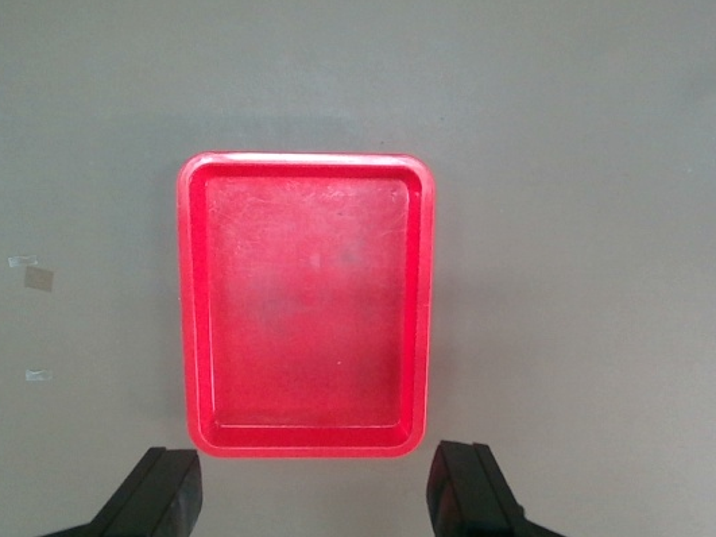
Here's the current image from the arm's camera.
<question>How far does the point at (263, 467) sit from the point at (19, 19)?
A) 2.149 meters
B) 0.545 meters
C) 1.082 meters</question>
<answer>B) 0.545 meters</answer>
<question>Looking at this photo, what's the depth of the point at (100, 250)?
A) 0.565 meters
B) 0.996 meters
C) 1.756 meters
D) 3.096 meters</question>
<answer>A) 0.565 meters</answer>
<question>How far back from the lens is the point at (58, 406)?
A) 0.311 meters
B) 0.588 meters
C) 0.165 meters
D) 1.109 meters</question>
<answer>B) 0.588 meters</answer>
